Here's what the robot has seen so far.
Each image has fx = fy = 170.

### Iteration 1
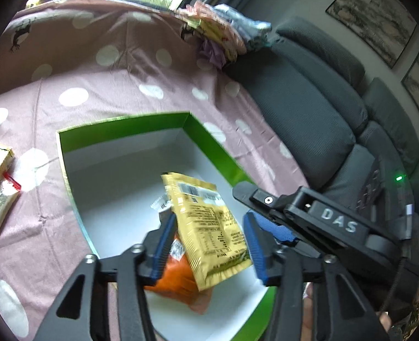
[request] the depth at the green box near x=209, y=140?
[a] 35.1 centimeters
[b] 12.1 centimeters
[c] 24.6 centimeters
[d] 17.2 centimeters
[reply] [c]
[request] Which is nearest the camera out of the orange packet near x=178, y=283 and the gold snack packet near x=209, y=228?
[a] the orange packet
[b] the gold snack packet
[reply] [a]
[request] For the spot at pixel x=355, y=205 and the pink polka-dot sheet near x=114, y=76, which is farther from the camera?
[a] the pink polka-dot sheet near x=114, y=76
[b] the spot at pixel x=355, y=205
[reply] [b]
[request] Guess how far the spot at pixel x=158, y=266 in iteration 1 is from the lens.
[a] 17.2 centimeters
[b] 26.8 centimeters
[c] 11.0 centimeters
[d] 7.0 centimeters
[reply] [d]

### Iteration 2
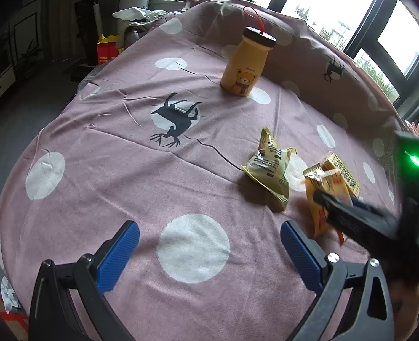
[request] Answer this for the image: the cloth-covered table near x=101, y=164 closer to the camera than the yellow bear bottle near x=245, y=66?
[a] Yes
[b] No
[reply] [a]
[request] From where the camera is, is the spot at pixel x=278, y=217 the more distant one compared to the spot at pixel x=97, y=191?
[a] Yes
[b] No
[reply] [a]
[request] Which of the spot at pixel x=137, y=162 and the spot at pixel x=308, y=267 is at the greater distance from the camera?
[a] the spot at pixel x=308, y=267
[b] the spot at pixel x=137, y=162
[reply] [b]

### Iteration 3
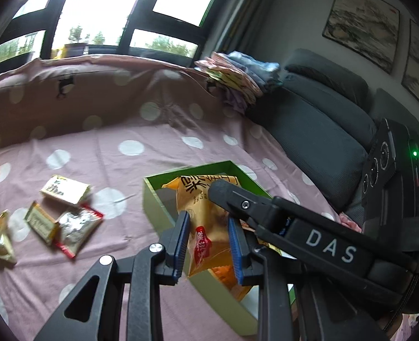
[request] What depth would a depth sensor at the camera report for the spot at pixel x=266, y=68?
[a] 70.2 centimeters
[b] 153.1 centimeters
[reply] [a]
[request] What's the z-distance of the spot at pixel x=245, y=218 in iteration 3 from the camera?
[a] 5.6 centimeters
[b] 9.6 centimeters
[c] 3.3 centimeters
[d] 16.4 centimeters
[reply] [b]
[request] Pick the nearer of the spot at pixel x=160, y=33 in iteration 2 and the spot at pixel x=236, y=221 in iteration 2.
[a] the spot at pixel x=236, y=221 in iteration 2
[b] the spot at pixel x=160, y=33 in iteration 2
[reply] [a]
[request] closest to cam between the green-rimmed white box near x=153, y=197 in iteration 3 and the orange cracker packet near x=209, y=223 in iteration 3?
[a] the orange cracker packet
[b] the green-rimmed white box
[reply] [a]
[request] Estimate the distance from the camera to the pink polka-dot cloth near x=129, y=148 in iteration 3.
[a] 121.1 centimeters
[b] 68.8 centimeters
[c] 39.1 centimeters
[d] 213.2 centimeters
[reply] [c]
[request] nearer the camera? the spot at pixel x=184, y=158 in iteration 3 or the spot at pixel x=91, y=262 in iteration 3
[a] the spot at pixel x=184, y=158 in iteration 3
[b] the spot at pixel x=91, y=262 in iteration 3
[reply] [b]
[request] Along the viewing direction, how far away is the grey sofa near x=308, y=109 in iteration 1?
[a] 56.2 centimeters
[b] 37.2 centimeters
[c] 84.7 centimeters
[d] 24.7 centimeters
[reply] [a]
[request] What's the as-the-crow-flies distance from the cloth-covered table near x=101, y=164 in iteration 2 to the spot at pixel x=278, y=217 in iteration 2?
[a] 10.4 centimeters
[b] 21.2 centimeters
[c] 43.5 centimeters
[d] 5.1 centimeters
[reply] [b]
